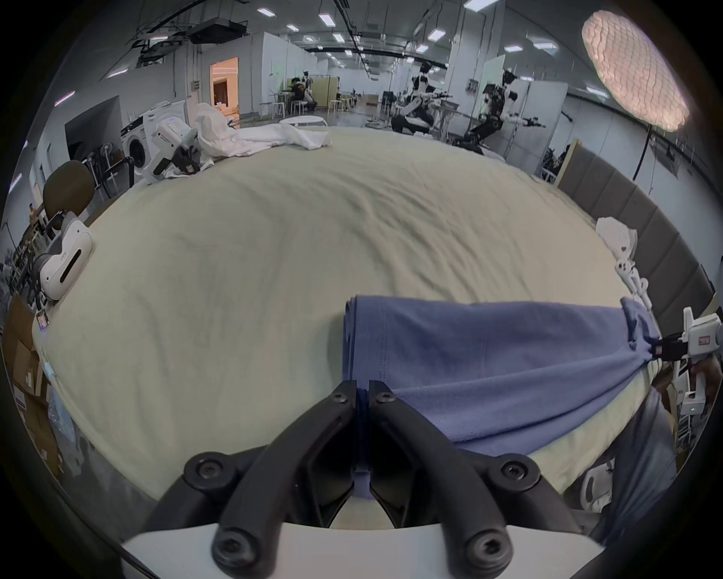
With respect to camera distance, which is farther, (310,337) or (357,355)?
(310,337)

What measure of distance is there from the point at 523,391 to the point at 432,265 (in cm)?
15.0

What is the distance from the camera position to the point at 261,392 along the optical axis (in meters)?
0.124

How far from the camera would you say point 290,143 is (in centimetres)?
47.8

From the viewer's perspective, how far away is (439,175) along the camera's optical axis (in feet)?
1.362

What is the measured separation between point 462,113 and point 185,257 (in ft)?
14.768

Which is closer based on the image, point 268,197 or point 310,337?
point 310,337

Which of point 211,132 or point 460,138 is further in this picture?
point 460,138

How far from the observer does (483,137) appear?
1.874 metres

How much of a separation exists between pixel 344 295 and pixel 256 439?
0.130 metres

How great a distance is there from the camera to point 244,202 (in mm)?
264

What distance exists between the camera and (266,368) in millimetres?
135

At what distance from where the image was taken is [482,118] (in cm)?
173.8

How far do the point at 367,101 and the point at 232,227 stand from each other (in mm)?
6752

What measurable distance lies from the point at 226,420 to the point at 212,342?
0.207 feet

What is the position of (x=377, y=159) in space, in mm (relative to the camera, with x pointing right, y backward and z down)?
(37, -434, -303)

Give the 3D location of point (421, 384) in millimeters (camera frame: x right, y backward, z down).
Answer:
(39, -129, 62)

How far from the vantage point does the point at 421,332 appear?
0.142 meters

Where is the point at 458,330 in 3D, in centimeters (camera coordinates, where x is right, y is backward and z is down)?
(7.1, -14.5, 3.0)

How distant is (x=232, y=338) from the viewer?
14.4 centimetres

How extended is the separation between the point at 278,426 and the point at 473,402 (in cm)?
12.8

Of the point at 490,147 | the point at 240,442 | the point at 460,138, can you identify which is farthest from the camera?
the point at 490,147

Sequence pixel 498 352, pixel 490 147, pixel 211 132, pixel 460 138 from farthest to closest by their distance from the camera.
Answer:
pixel 490 147 → pixel 460 138 → pixel 211 132 → pixel 498 352
